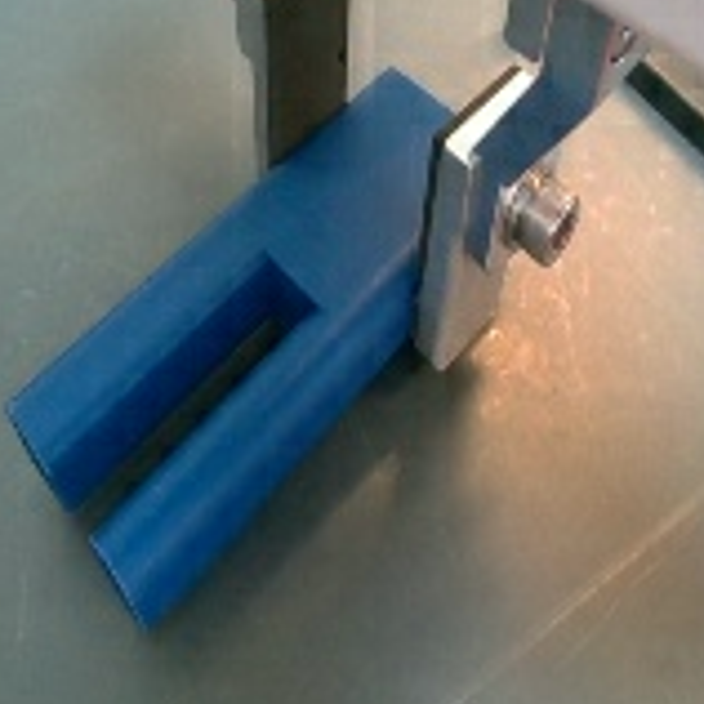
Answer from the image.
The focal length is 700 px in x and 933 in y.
Say the depth of the surface at (679, 282). Reply in plain English. Answer: Somewhere near 16.3cm.
Could you tell me how far apart the surface at (11, 274) and the surface at (550, 33) really are? Reply in plain English. Answer: ~12.3cm
Now find how far the surface at (202, 461) is from the surface at (692, 416). Reply in plain English. Answer: Close to 9.9cm.
What's the depth of the surface at (42, 474) in this frame? Reply in plain English. Answer: Roughly 13.3cm from the viewpoint.
Which would the camera see as farther away: the surface at (202, 461) or the surface at (126, 171)? Reply in plain English. Answer: I think the surface at (126, 171).
